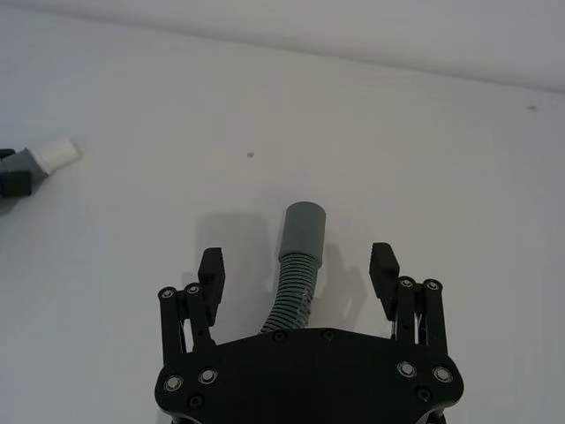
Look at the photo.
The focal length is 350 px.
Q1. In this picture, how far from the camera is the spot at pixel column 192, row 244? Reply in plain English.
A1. It's roughly 24.3 cm from the lens.

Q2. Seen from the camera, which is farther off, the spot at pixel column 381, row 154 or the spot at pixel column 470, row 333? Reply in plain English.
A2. The spot at pixel column 381, row 154 is more distant.

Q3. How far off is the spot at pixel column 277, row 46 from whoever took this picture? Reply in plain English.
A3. The depth is 35.8 cm.

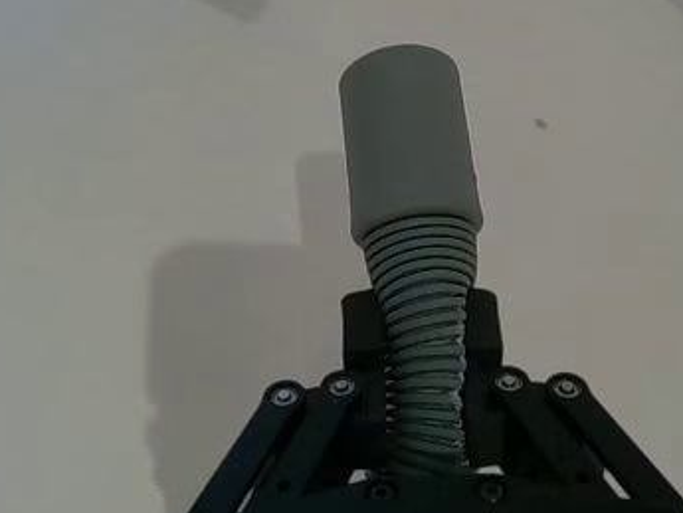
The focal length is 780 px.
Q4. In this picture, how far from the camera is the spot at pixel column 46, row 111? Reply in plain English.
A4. It's roughly 29.8 cm from the lens.

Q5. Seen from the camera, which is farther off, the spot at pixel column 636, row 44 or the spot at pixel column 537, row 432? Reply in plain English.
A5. The spot at pixel column 636, row 44 is more distant.

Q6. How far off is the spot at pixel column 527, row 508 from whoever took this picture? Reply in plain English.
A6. The depth is 11.6 cm.

